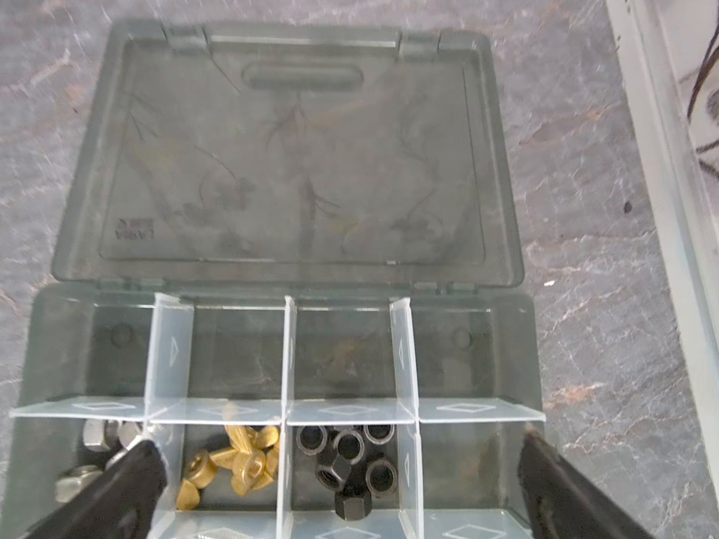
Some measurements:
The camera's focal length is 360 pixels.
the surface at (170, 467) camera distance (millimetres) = 214
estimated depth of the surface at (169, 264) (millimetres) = 251
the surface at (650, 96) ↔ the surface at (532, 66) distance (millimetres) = 115
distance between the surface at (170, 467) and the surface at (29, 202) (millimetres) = 209
